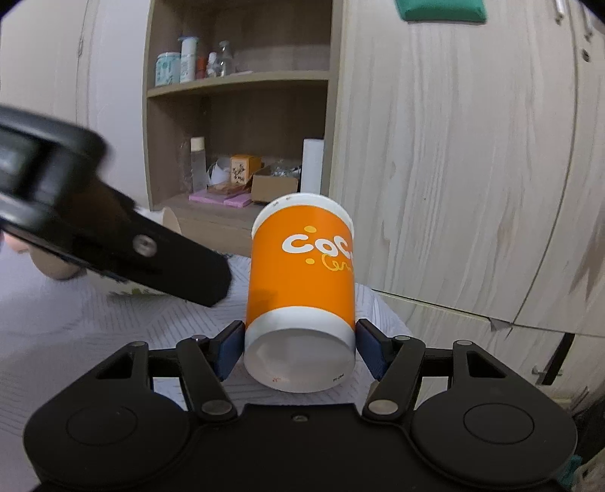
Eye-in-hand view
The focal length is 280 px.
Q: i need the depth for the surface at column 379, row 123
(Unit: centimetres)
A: 35.7 centimetres.
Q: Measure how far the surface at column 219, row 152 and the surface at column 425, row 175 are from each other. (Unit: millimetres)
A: It comes to 668 millimetres.
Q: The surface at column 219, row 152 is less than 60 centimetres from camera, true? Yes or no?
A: No.
